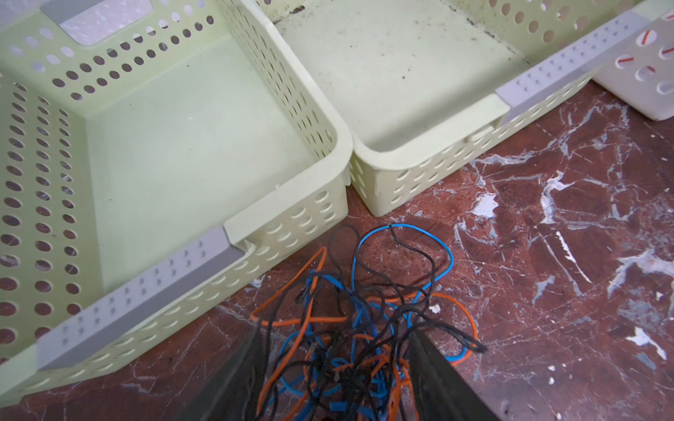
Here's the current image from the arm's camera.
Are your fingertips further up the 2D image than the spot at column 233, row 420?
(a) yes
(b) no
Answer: (a) yes
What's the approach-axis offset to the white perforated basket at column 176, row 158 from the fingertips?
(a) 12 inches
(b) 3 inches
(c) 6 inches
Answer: (c) 6 inches
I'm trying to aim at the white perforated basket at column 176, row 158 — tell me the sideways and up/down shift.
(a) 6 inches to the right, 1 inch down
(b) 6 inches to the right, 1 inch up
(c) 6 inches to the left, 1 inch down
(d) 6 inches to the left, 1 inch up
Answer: (d) 6 inches to the left, 1 inch up
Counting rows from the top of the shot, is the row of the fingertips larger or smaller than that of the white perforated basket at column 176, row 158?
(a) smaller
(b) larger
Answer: (b) larger
